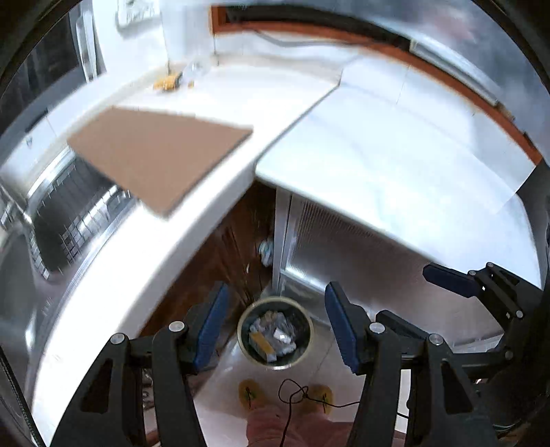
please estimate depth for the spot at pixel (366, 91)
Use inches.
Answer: ~15.0 in
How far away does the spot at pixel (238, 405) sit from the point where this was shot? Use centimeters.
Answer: ~62.3 cm
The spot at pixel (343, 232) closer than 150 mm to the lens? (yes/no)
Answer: no
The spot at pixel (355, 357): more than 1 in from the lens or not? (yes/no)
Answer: yes
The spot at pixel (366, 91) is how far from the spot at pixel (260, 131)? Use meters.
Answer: ~0.331 m
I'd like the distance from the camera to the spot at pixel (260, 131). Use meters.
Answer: ~0.261 m
